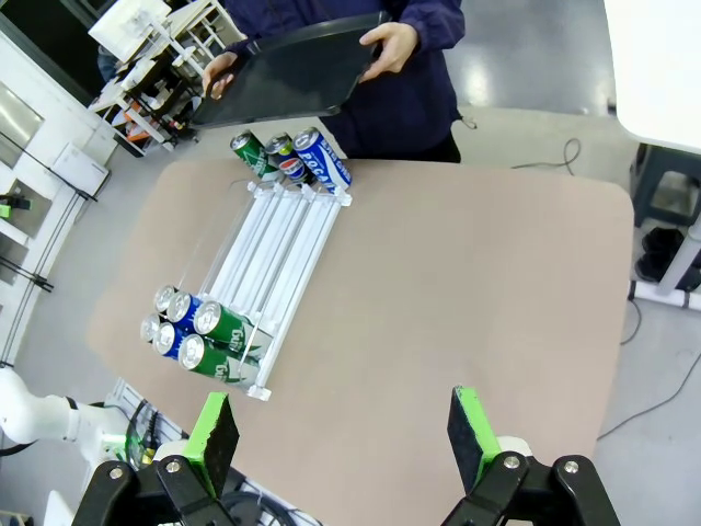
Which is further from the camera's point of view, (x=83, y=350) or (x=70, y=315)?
(x=70, y=315)

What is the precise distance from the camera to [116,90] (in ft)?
8.935

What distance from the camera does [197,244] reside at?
2.785 ft

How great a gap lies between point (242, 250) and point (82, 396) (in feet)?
8.088

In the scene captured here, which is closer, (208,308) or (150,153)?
(208,308)

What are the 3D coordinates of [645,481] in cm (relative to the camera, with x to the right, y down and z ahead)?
(96.7, 68.5, 91.4)

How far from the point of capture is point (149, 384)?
74.2 cm

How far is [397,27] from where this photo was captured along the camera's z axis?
1.633ft

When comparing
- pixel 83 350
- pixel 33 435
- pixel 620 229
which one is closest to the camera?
pixel 620 229

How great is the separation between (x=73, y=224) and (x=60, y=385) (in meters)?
1.922

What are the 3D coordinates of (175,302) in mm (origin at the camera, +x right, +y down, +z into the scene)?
(-274, 46, 580)

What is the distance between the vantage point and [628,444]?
3.293 feet

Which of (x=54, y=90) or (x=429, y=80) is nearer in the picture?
(x=429, y=80)

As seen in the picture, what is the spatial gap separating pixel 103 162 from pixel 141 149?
1049mm

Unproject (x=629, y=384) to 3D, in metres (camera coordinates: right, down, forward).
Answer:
(0.947, 0.377, 1.085)

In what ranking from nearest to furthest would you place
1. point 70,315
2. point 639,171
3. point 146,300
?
1. point 146,300
2. point 639,171
3. point 70,315

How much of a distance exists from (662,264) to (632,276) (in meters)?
0.128

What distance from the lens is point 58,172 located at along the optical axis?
315.9 centimetres

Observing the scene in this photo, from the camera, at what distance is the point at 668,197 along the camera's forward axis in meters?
1.245

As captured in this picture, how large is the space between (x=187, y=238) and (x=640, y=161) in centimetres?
164.0

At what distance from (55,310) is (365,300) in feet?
12.034

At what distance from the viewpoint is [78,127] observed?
3487 millimetres

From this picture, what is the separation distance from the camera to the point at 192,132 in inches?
113.92
